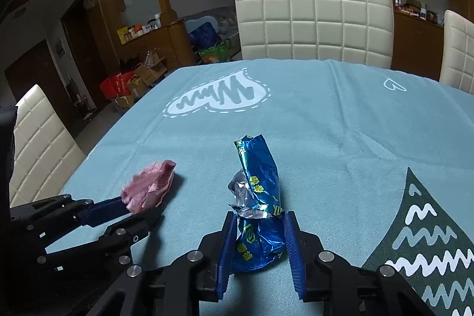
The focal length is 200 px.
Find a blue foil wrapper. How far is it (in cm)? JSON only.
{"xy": [254, 187], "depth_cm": 11.8}
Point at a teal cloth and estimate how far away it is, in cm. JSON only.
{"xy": [344, 131], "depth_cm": 19.7}
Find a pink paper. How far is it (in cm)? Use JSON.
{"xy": [147, 188], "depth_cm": 14.7}
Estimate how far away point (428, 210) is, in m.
0.123
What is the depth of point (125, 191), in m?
0.139
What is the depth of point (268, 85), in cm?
28.6
